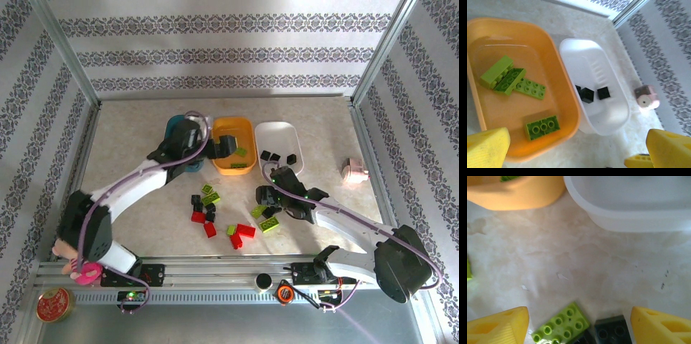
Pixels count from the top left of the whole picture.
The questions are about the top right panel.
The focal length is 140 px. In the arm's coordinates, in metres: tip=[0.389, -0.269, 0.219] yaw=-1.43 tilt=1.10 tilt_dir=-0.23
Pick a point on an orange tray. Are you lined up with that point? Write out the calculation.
Orange tray: at (502, 108)
Where the gripper would land, going straight down: (512, 151)
Error right in the picture ≈ -0.030 m
Error up in the picture ≈ 0.070 m
Picture right, in the arm's axes = (cos(yaw), sin(yaw)) = (cos(-1.43), sin(-1.43)) = (0.140, -0.990)
Picture up, in the arm's axes = (-sin(yaw), cos(yaw)) = (0.990, 0.140)
Move = error right × picture right + error up × picture up = -0.030 × (0.140, -0.990) + 0.070 × (0.990, 0.140) = (0.065, 0.040) m
New position = tip + move = (0.389, -0.269) + (0.065, 0.040) = (0.454, -0.229) m
Length of the move = √(0.065² + 0.040²) = 0.076 m
Lined up (within 0.02 m)? 0.076 ≥ 0.02, so no
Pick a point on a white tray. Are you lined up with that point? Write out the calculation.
White tray: at (586, 66)
Where the gripper would land, going straight down: (512, 151)
Error right in the picture ≈ 0.163 m
Error up in the picture ≈ 0.249 m
Picture right, in the arm's axes = (cos(yaw), sin(yaw)) = (cos(-1.43), sin(-1.43)) = (0.140, -0.990)
Picture up, in the arm's axes = (-sin(yaw), cos(yaw)) = (0.990, 0.140)
Move = error right × picture right + error up × picture up = 0.163 × (0.140, -0.990) + 0.249 × (0.990, 0.140) = (0.269, -0.127) m
New position = tip + move = (0.389, -0.269) + (0.269, -0.127) = (0.658, -0.396) m
Length of the move = √(0.269² + (-0.127)²) = 0.297 m
Lined up (within 0.02 m)? 0.297 ≥ 0.02, so no
